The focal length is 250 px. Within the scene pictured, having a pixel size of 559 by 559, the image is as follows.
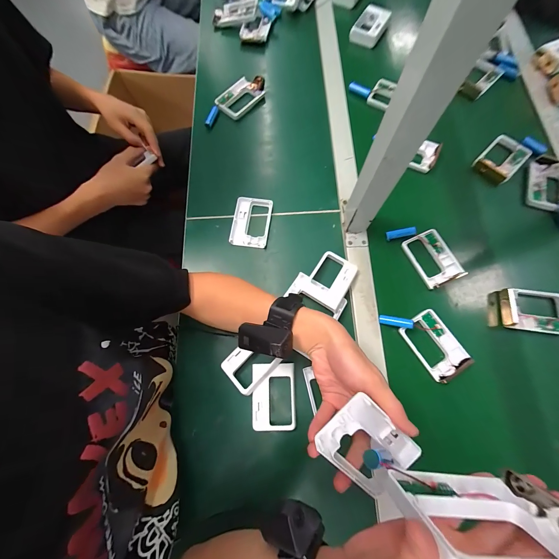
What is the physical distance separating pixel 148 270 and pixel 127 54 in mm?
1255

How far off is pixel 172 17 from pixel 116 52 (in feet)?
1.09

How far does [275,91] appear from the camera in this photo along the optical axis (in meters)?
0.59

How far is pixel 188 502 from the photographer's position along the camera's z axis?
0.35 metres

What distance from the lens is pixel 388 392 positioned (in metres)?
0.24

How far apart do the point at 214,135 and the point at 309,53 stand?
30.6 centimetres

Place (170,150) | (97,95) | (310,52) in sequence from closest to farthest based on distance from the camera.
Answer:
(97,95), (310,52), (170,150)

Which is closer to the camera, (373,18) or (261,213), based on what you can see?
(261,213)

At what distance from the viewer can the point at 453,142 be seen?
0.50 metres

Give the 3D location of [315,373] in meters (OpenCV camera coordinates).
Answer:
(0.042, 0.109, 0.289)

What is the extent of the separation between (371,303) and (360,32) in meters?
0.66

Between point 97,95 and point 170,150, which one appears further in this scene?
point 170,150

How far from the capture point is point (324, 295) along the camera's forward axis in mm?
411

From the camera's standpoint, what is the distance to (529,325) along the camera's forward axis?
0.41m

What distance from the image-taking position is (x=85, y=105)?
1.933 ft

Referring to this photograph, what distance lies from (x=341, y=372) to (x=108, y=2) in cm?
148.1

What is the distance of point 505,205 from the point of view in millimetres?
494

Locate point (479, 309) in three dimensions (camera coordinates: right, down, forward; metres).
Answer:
(0.347, 0.052, 0.435)

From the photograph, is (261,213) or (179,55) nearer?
(261,213)

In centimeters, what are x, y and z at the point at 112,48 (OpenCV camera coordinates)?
(-71.7, -99.0, 107.5)

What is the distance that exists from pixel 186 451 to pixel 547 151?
837 mm

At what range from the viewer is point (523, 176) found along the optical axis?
0.49 metres

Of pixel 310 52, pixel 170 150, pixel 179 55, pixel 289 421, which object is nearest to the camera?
pixel 289 421
